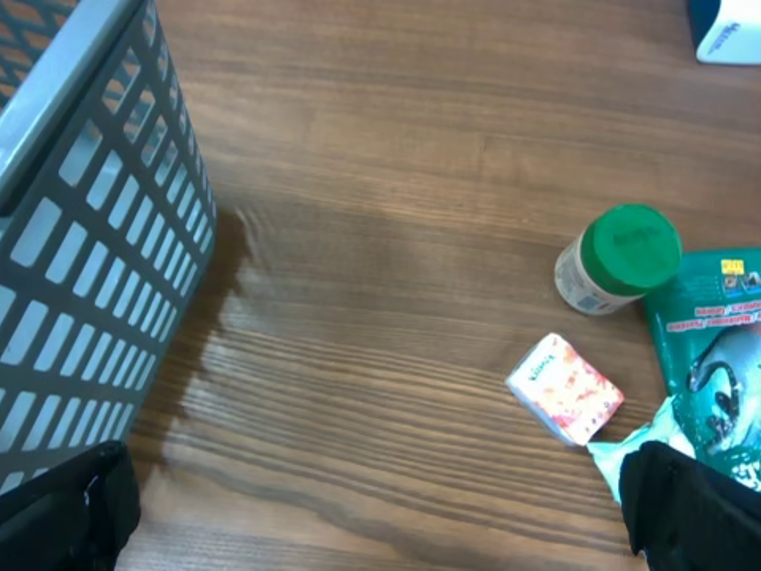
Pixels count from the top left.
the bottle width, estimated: 0.065 meters
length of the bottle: 0.098 meters
